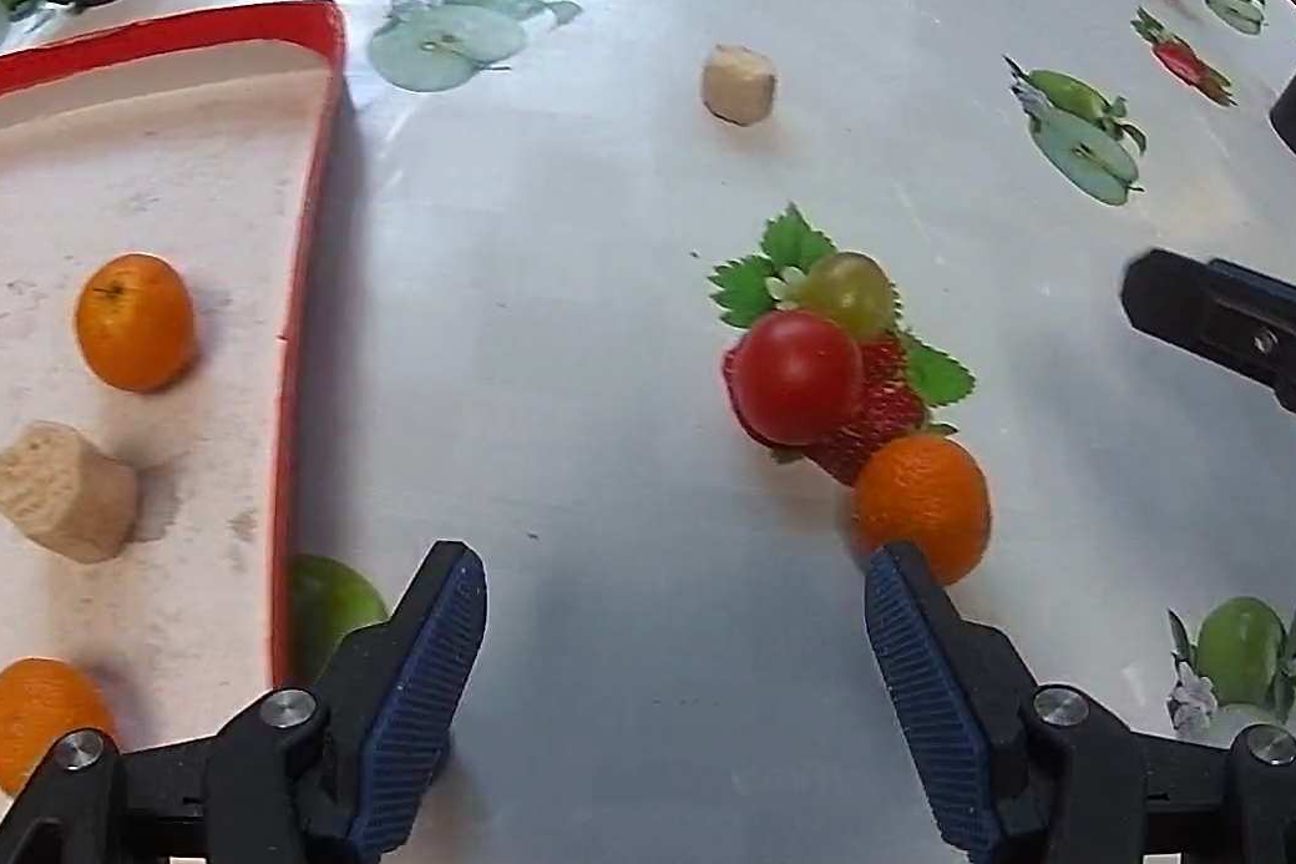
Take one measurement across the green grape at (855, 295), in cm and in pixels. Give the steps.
True span: about 2.7 cm
Edges: (810, 269), (895, 319)
Span in pixels = sqrt((895 - 810)^2 + (319 - 269)^2) = 99 px
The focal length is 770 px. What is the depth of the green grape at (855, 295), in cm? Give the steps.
Distance from the camera = focal length * true span / span in pixels = 770 * 2.7 / 99 = 21.0 cm
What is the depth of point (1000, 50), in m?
0.323
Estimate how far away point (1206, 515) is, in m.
0.202
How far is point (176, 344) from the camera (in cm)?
16.5
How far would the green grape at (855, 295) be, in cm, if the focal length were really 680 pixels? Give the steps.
Distance from the camera = focal length * true span / span in pixels = 680 * 2.7 / 99 = 18.5 cm
